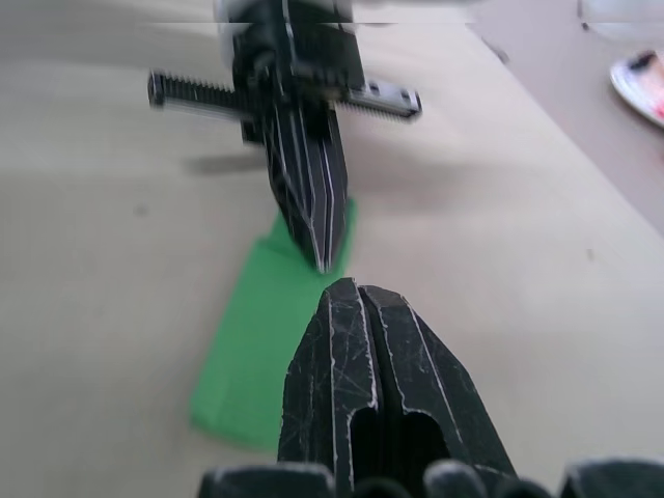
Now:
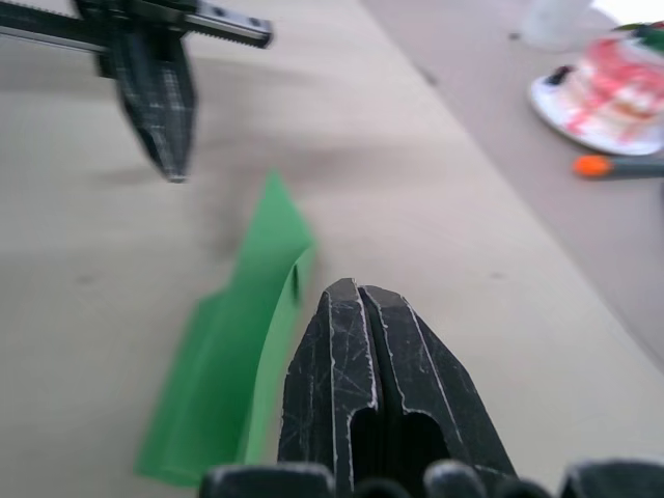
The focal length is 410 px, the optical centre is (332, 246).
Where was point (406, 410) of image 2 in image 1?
on the gripper
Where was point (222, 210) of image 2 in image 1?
hidden
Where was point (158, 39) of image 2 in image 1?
moved
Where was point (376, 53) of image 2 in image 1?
[445, 27]
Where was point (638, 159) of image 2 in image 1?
out of view
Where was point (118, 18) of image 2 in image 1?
moved
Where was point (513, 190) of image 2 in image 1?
[603, 170]
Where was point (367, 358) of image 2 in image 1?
on the gripper
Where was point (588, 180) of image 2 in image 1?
out of view
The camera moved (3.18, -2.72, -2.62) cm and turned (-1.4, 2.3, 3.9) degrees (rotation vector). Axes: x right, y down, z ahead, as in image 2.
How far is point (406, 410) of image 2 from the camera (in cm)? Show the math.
In image 1: it moves with the camera, so can't triangulate
Depth ~ 5.9 cm
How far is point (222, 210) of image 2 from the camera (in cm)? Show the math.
In image 1: hidden, so can't triangulate
Depth ~ 22.9 cm
